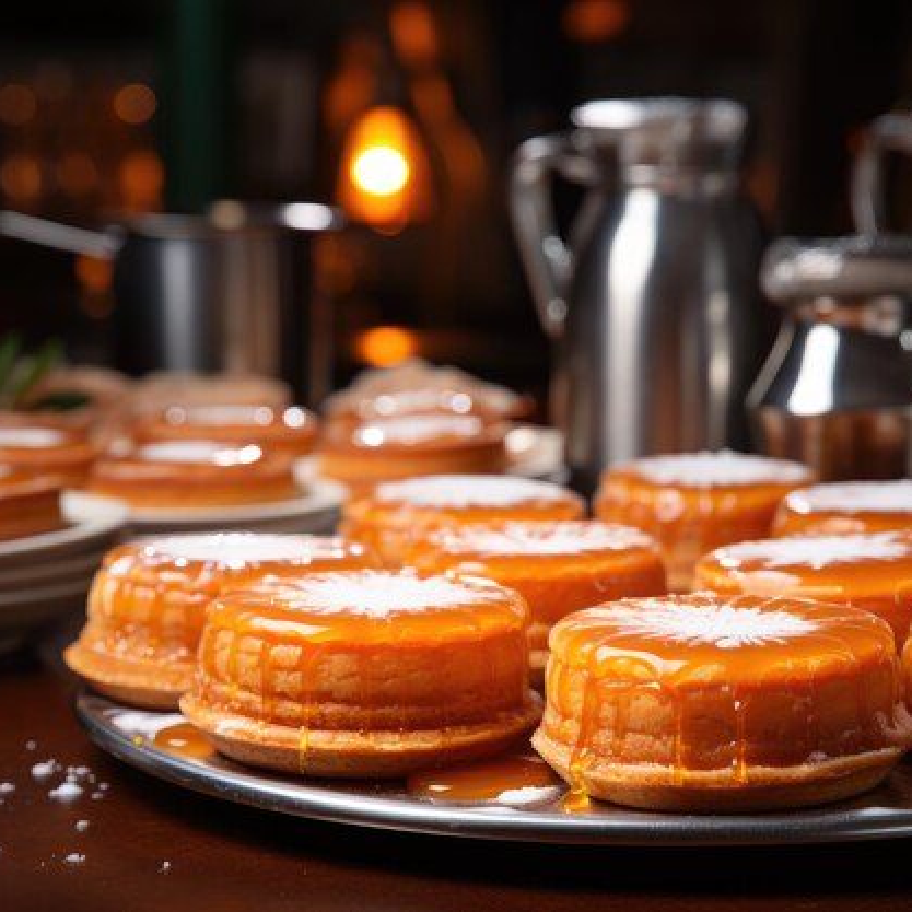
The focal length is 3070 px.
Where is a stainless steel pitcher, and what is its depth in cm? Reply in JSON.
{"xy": [644, 278], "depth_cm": 169.0}
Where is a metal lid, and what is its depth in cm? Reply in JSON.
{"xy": [856, 267], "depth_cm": 152.1}
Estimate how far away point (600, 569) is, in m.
1.30
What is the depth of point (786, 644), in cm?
114.4
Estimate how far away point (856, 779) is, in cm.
113.1
